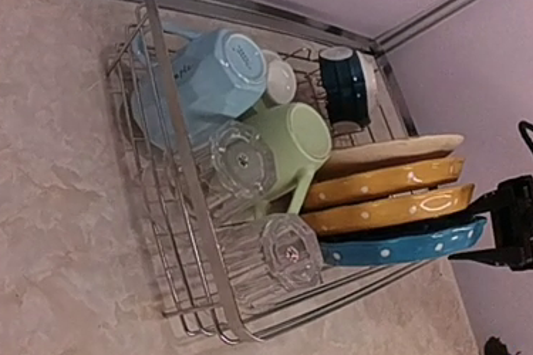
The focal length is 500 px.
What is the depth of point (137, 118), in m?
0.446
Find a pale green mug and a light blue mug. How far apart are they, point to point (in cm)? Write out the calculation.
Pale green mug: pixel (294, 129), depth ≈ 43.3 cm
Light blue mug: pixel (221, 66), depth ≈ 38.8 cm
Gap in the image plane ≈ 7.8 cm
Depth gap = 43.3 − 38.8 = 4.5 cm
Distance = √(gap in the image plane² + depth gap²) = √(7.8² + 4.5²) = 9.0 cm
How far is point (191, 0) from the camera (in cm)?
46.3
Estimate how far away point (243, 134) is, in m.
0.407
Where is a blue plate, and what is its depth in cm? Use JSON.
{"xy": [452, 240], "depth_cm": 43.9}
